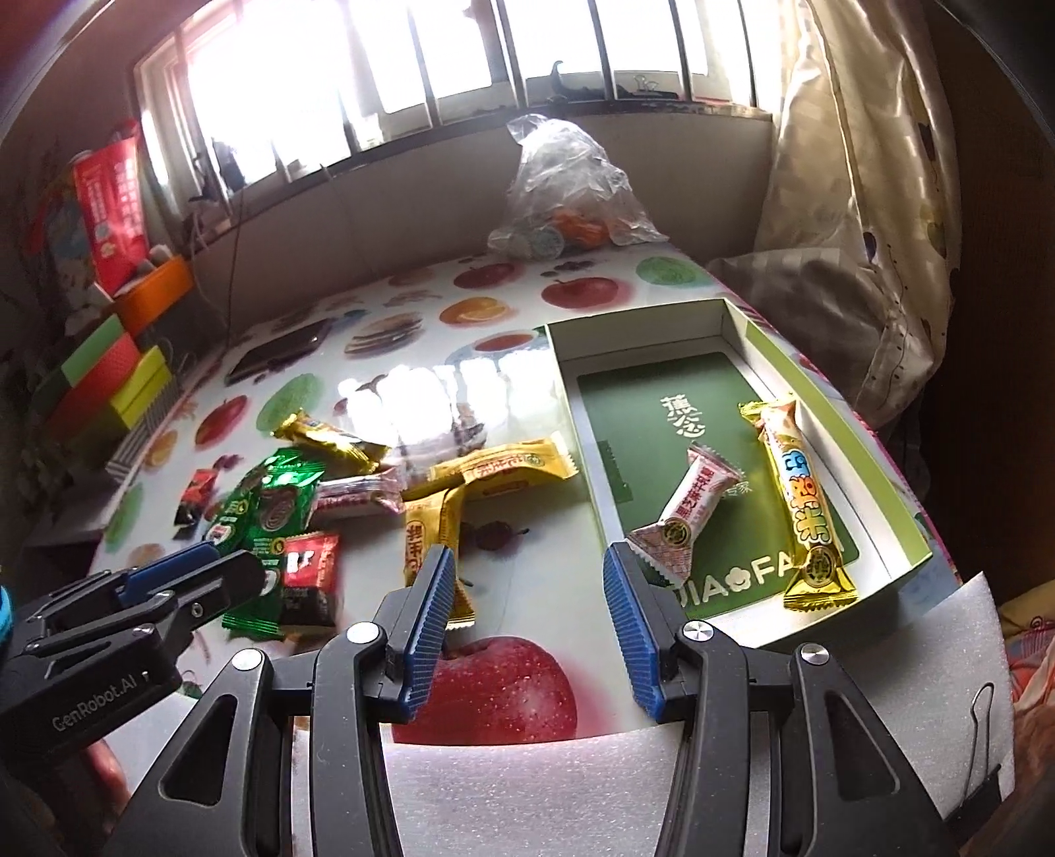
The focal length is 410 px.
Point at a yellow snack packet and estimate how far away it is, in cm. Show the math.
Pixel: (503, 468)
Edge pixels: (496, 446), (507, 492)
Apparent size = √((507 - 496)² + (492 - 446)²) = 47 px
True size ≈ 2.6 cm
Depth = focal length · true size / apparent size = 410 · 2.6 / 47 = 22.7 cm
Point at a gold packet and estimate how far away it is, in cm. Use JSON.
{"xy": [818, 584], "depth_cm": 13.4}
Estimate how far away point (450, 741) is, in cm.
13.8
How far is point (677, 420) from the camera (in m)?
0.24
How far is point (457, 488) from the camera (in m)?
0.21
